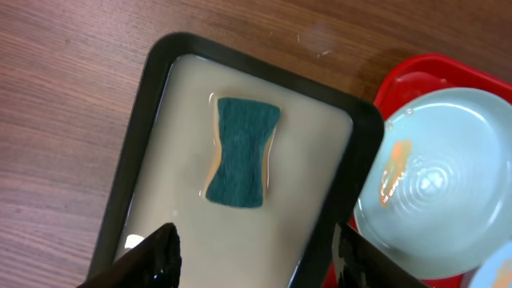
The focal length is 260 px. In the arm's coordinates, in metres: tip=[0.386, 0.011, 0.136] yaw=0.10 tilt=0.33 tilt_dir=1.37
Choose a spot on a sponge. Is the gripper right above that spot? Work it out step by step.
Sponge: at (246, 118)
Spot straight below the gripper: (240, 166)
Error right in the picture ≈ 0.004 m
Error up in the picture ≈ 0.038 m
Picture right, in the arm's axes = (cos(yaw), sin(yaw)) = (cos(0.10), sin(0.10)) = (0.995, 0.100)
Picture up, in the arm's axes = (-sin(yaw), cos(yaw)) = (-0.100, 0.995)
Move = error right × picture right + error up × picture up = 0.004 × (0.995, 0.100) + 0.038 × (-0.100, 0.995) = (0.000, 0.038) m
Goal = tip + move = (0.386, 0.011) + (0.000, 0.038) = (0.386, 0.049) m
Distance to move = √(0.000² + 0.038²) = 0.038 m
Lined up (within 0.02 m)? 0.038 ≥ 0.02, so no
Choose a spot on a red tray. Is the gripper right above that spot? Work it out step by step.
Red tray: at (429, 72)
Spot straight below the gripper: (240, 166)
Error right in the picture ≈ 0.175 m
Error up in the picture ≈ 0.080 m
Picture right, in the arm's axes = (cos(yaw), sin(yaw)) = (cos(0.10), sin(0.10)) = (0.995, 0.100)
Picture up, in the arm's axes = (-sin(yaw), cos(yaw)) = (-0.100, 0.995)
Move = error right × picture right + error up × picture up = 0.175 × (0.995, 0.100) + 0.080 × (-0.100, 0.995) = (0.166, 0.097) m
Goal = tip + move = (0.386, 0.011) + (0.166, 0.097) = (0.552, 0.108) m
Distance to move = √(0.166² + 0.097²) = 0.192 m
Lined up (within 0.02 m)? 0.192 ≥ 0.02, so no
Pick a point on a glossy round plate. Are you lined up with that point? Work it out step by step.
Glossy round plate: at (438, 227)
Spot straight below the gripper: (240, 166)
Error right in the picture ≈ 0.206 m
Error up in the picture ≈ -0.076 m
Picture right, in the arm's axes = (cos(yaw), sin(yaw)) = (cos(0.10), sin(0.10)) = (0.995, 0.100)
Picture up, in the arm's axes = (-sin(yaw), cos(yaw)) = (-0.100, 0.995)
Move = error right × picture right + error up × picture up = 0.206 × (0.995, 0.100) + (-0.076) × (-0.100, 0.995) = (0.213, -0.055) m
Goal = tip + move = (0.386, 0.011) + (0.213, -0.055) = (0.599, -0.044) m
Distance to move = √(0.213² + (-0.055)²) = 0.220 m
Lined up (within 0.02 m)? 0.220 ≥ 0.02, so no
